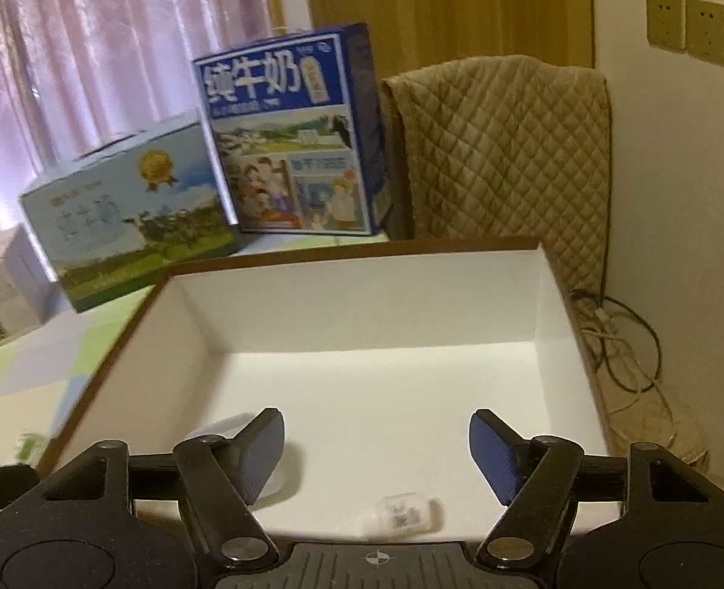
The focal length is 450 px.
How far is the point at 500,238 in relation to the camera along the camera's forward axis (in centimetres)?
35.9

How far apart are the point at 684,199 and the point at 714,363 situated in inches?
10.86

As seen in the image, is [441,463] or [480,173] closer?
[441,463]

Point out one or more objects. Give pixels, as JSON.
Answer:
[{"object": "night light", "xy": [230, 427]}, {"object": "small clear vial", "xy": [406, 515]}]

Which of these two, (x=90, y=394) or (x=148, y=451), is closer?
(x=90, y=394)

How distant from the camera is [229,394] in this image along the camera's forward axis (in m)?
0.425

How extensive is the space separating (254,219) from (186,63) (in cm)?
95.4

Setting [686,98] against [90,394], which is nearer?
[90,394]

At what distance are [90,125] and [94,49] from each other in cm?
26.9

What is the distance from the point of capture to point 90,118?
49.96 inches

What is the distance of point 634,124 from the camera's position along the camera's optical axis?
2.146 ft

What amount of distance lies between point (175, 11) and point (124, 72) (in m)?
0.264

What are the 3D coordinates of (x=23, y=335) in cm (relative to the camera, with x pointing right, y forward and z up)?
(-53.6, 57.1, -5.9)

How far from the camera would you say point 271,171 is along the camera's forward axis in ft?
1.981

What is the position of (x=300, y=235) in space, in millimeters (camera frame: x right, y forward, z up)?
(-90, 653, 86)

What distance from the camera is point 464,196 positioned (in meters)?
0.705

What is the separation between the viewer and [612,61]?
0.647 metres

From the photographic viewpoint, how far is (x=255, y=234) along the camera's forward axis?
0.678 m
